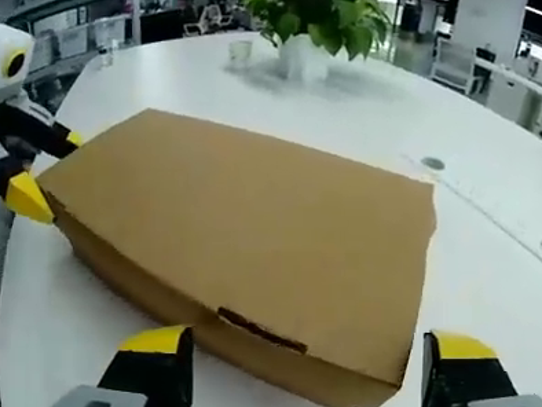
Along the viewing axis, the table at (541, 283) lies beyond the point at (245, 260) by 7.3 centimetres.
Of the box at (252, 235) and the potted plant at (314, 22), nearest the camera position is the box.
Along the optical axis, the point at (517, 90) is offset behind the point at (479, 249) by 162.5 centimetres.
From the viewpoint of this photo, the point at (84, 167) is 20.4 centimetres away.
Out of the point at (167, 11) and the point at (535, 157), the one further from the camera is the point at (167, 11).
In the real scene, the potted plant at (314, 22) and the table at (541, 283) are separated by 64.8 centimetres, point to point.
